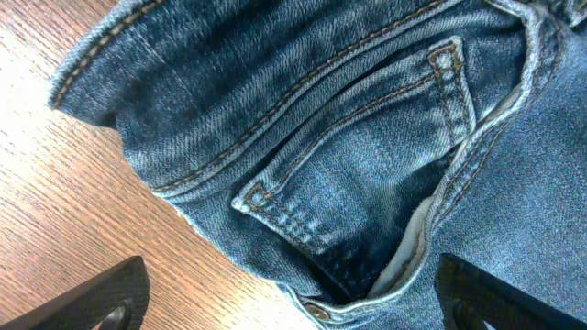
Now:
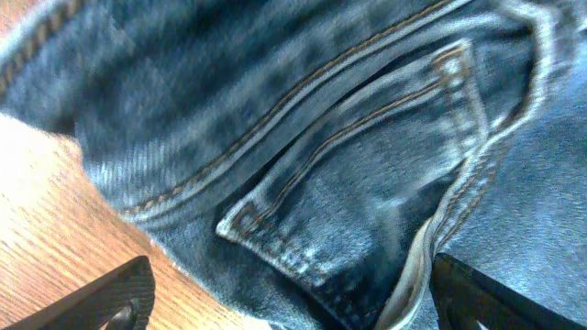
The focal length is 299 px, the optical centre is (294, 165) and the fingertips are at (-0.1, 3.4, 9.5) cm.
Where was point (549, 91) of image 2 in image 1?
[535, 84]
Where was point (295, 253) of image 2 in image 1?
[299, 226]
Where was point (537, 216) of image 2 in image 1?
[524, 198]
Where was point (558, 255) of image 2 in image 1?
[542, 233]
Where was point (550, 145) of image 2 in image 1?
[542, 132]
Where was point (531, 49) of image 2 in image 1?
[521, 44]
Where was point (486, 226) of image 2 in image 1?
[476, 207]
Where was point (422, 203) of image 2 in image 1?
[416, 184]
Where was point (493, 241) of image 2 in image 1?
[481, 220]
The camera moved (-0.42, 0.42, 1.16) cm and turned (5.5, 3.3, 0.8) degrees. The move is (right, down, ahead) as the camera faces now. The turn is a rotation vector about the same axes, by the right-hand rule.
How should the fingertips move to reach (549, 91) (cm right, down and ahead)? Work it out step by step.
In image 1: (535, 84)
Lens distortion: small
With the camera's turn undone = (535, 84) rotated by (-5.5, -3.3, -0.8) degrees = (502, 114)
Parallax in x = 502 − 549 = -47 px
Pixels from centre = 502 − 294 = 208 px
Depth = (focal length × move right − pixels from centre × move ahead) ÷ parallax = (299 × (-0.42) − 208 × 1.16) ÷ (-47) = (-125.58 − 241.28) ÷ (-47) = -366.86 ÷ (-47) = 7.8 cm
Right of the camera ≈ 6.8 cm
Down from the camera ≈ -2.0 cm
From the fingertips = (right, down, depth) − fingertips = (6.8, -2.0, 7.8) − (-0.1, 3.4, 9.5) = (6.9, -5.4, -1.7) cm
Would the fingertips close on that exact spot? no
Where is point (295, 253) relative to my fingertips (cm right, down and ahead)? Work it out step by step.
In image 1: (299, 226)
Lens distortion: small
With the camera's turn undone = (299, 226) rotated by (-5.5, -3.3, -0.8) degrees = (283, 257)
Parallax in x = 283 − 295 = -12 px
Pixels from centre = 283 − 294 = -11 px
Depth = (focal length × move right − pixels from centre × move ahead) ÷ parallax = (299 × (-0.42) − (-11) × 1.16) ÷ (-12) = (-125.58 − (-12.76)) ÷ (-12) = -112.82 ÷ (-12) = 9.4 cm
Right of the camera = (x − centre x) × depth ÷ focal length = (295 − 294) × 9.4 ÷ 299 = 0.0 cm
Down from the camera = (y − centre y) × depth ÷ focal length = (253 − 165) × 9.4 ÷ 299 = 2.8 cm
From the fingertips = (right, down, depth) − fingertips = (0.0, 2.8, 9.4) − (-0.1, 3.4, 9.5) = (0.1, -0.6, -0.1) cm
Would the fingertips close on that exact spot? yes
